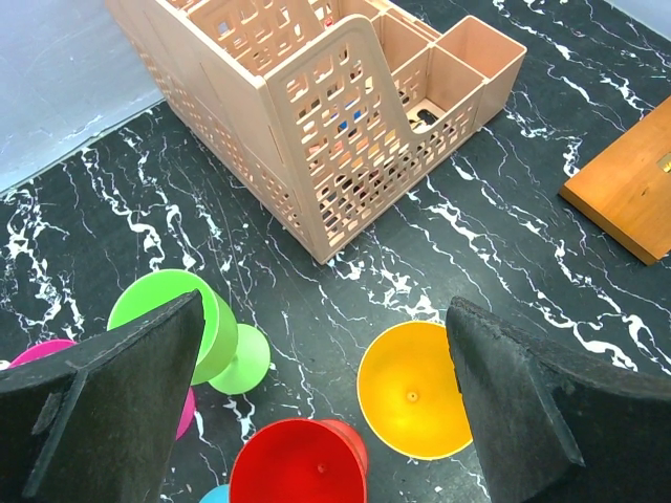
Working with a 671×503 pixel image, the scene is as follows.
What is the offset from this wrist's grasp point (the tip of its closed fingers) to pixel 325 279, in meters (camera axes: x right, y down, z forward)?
(-0.001, 0.009, 0.313)

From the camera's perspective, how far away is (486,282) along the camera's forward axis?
441 millimetres

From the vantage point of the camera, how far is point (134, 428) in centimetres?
9.7

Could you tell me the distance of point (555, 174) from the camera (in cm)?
47.9

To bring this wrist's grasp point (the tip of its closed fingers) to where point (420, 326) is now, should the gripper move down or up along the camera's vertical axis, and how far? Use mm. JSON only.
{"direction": "down", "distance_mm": 30}

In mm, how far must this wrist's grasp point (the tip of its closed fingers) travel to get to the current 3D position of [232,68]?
156

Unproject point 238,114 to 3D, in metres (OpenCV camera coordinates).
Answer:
(-0.065, -0.101, 0.297)

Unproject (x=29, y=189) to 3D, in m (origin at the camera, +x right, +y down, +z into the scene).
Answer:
(-0.411, -0.090, 0.560)

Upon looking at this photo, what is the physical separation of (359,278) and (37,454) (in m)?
0.401

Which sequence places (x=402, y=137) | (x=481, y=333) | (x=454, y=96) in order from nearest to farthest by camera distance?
(x=481, y=333), (x=402, y=137), (x=454, y=96)

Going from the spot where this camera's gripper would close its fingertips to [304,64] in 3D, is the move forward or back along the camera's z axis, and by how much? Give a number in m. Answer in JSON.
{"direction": "forward", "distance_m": 0.085}

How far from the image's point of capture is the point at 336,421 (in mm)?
403

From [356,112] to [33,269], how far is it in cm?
45.3

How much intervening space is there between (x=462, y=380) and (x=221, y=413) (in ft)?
1.149

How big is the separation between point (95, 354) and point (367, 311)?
36.8 centimetres

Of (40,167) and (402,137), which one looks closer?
(402,137)

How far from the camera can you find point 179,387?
0.414ft

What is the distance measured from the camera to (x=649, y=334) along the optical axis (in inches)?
15.85

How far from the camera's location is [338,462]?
0.313 meters

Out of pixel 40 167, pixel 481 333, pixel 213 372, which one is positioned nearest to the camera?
pixel 481 333

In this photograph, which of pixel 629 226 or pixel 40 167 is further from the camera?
pixel 40 167

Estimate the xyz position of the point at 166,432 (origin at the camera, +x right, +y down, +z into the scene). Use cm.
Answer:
(-4.6, 5.0, 11.6)

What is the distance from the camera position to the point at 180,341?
0.127 metres

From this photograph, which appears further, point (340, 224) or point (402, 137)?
point (340, 224)

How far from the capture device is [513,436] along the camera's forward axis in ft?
0.308

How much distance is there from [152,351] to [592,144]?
0.551 meters

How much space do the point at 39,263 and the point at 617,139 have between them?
0.727 meters
